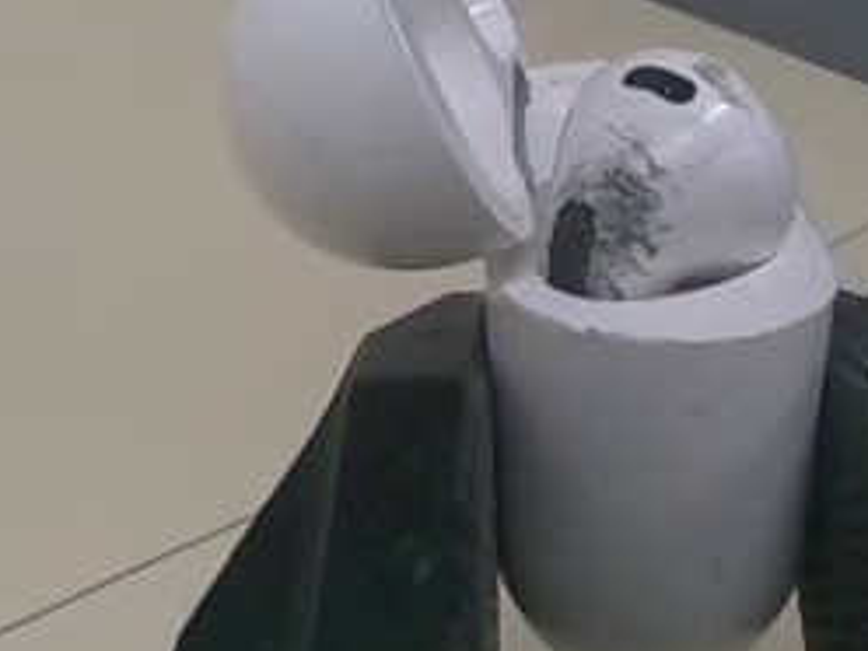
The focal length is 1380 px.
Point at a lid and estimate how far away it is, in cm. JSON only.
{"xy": [372, 89], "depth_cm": 7.2}
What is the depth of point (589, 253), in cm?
7.7
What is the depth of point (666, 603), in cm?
7.9
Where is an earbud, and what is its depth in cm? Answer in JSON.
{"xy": [670, 201], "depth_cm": 7.6}
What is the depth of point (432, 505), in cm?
6.8
